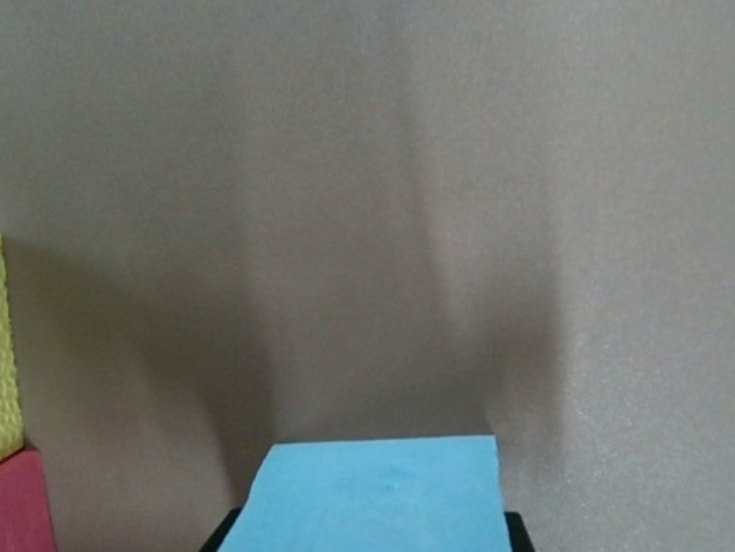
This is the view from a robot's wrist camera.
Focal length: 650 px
Input: Estimate the real-world distance between the point at (x=532, y=526) and the point at (x=50, y=392).
A) 0.095 m
B) 0.201 m
C) 0.138 m
Output: C
Input: How far from the camera would you say the point at (x=390, y=250) is?
A) 0.166 m
B) 0.085 m
Output: A
Input: what depth is the point at (x=50, y=392) at
A) 0.130 m
B) 0.364 m
C) 0.184 m
D) 0.259 m
Output: C
Input: How far away does the point at (x=333, y=348) sit from the point where this was shot?
A) 0.285 m
B) 0.171 m
Output: B
Input: Tell me how far into the scene the point at (x=532, y=526) sits, measured from the camera.
A) 0.061 m
B) 0.171 m
C) 0.102 m
Output: B
Input: Work out how far the point at (x=390, y=250) is from the point at (x=597, y=270).
A) 0.053 m
B) 0.025 m
Output: A
Input: How far does the point at (x=622, y=506) lie from the point of view of this shot?
A) 0.167 m
B) 0.236 m
Output: A
